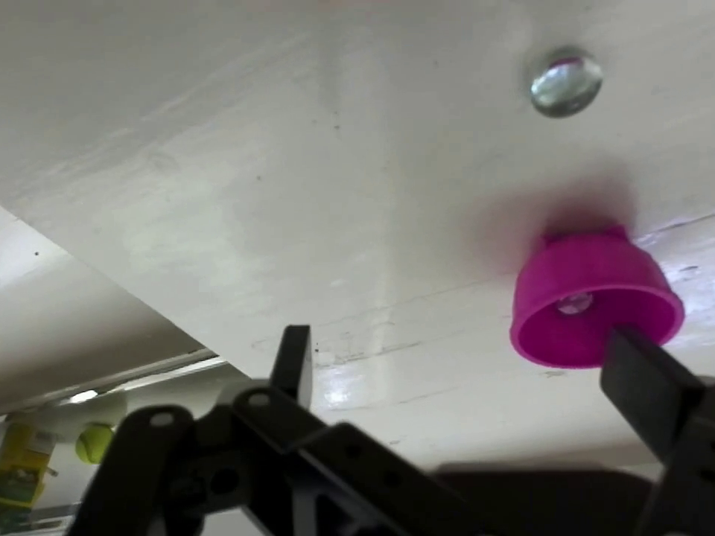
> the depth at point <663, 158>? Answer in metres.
0.174 metres
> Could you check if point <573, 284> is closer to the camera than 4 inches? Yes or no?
No
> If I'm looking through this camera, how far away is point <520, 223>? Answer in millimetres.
200 millimetres
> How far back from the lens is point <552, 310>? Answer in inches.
9.1 inches
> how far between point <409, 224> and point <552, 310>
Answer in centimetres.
7.8 centimetres
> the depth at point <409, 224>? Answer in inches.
8.0 inches
